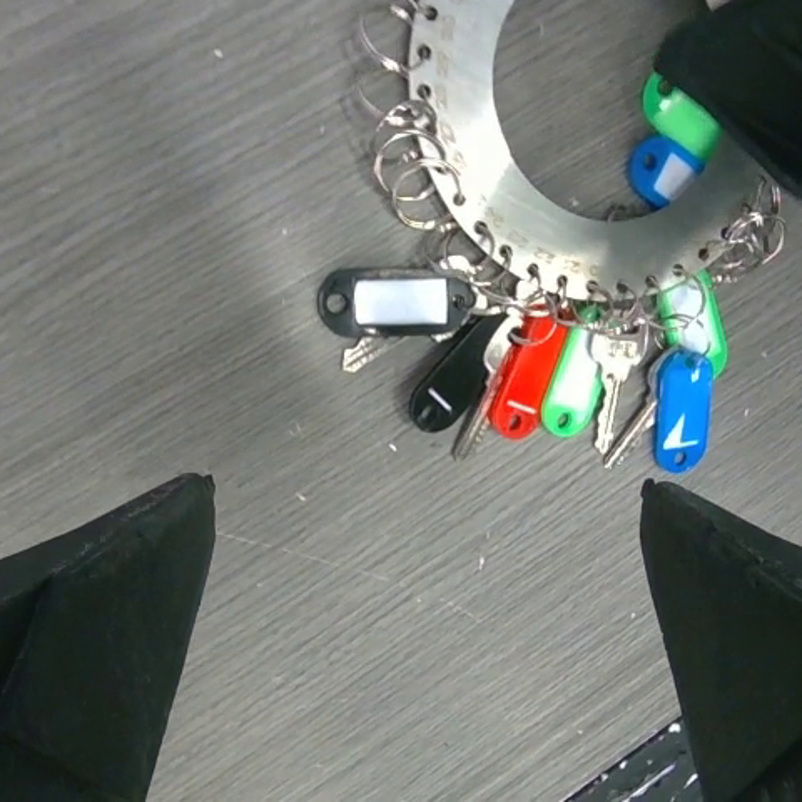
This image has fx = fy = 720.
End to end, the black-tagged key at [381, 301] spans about 0.051 metres.
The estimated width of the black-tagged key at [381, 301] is 0.021 metres.
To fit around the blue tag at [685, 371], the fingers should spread 0.021 metres.
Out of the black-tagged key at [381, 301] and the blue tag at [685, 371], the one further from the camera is the blue tag.
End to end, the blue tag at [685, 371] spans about 0.047 metres.
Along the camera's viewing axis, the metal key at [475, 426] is 0.250 metres out.
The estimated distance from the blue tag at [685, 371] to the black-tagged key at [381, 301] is 0.116 metres.
